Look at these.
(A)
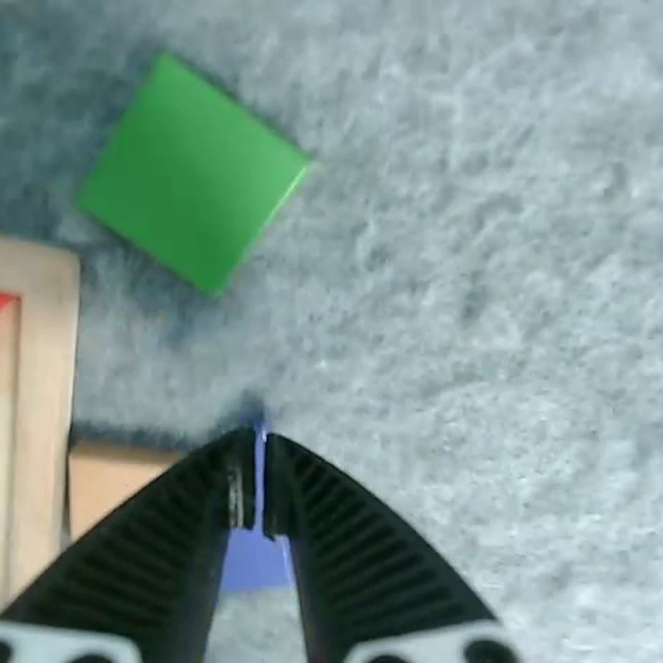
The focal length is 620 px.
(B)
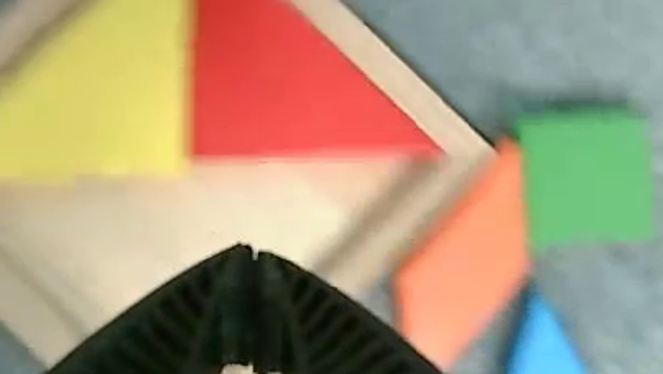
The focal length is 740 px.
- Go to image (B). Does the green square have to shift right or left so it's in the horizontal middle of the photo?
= left
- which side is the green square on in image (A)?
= left
